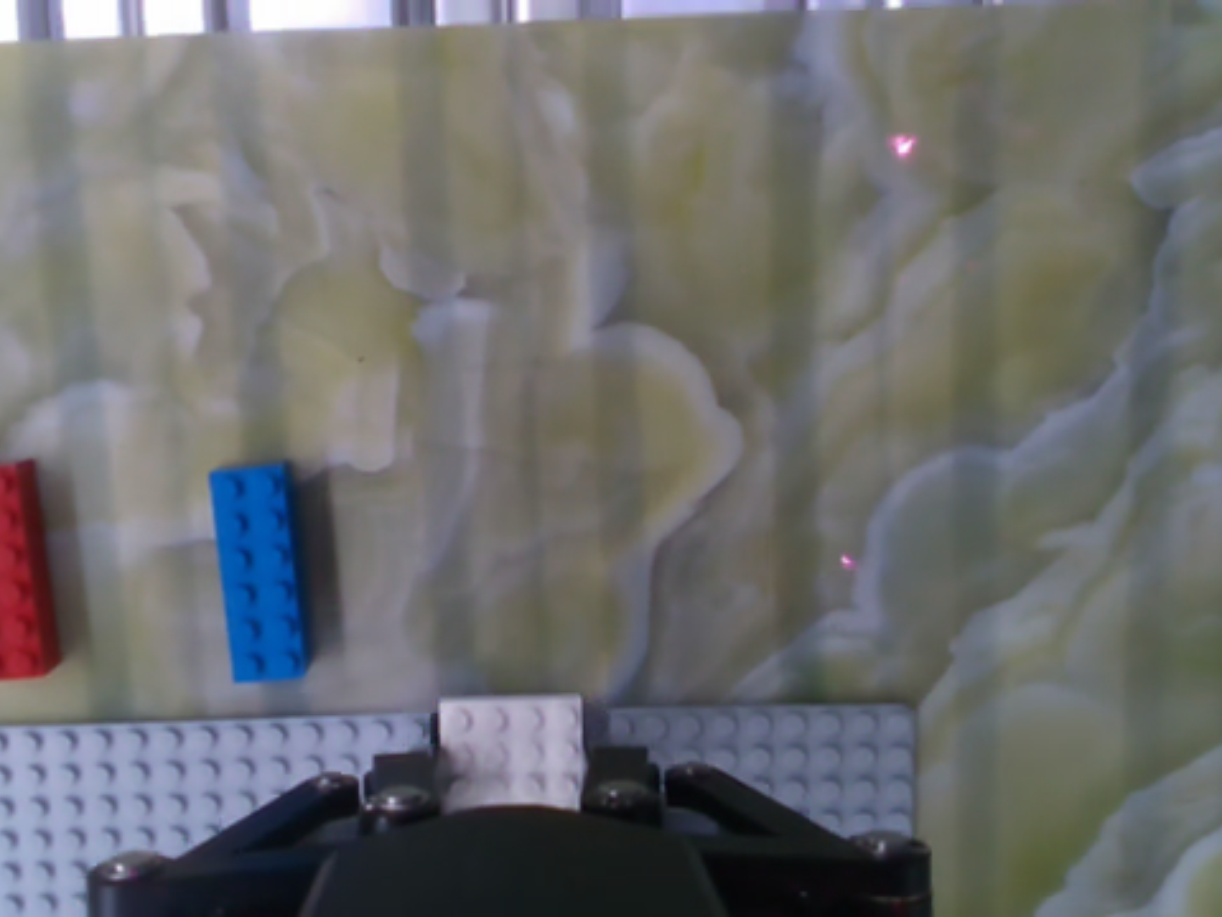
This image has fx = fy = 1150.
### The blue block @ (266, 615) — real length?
0.048 m

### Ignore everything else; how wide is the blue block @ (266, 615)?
0.016 m

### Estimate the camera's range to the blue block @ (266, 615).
0.255 m

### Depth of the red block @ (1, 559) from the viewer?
0.252 m

